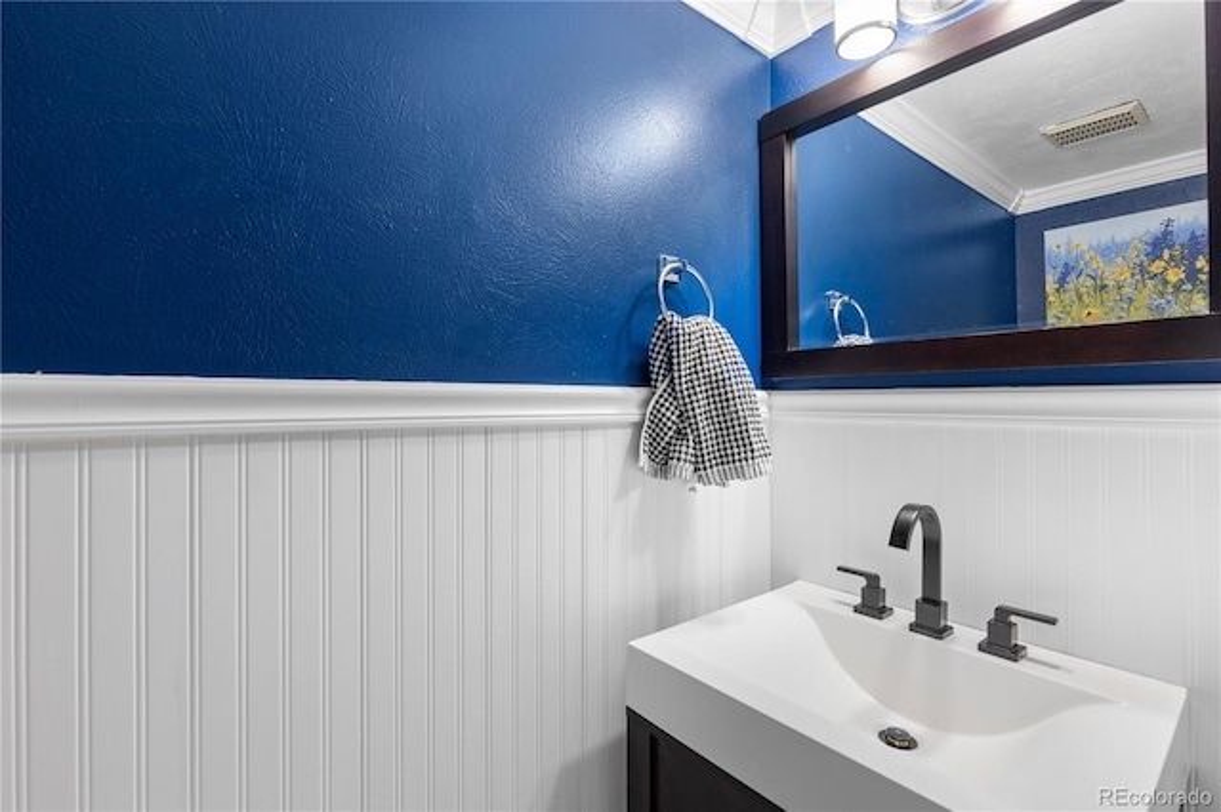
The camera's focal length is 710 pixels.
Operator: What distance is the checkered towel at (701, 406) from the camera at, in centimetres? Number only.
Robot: 135
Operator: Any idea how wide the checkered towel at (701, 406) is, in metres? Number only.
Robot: 0.21
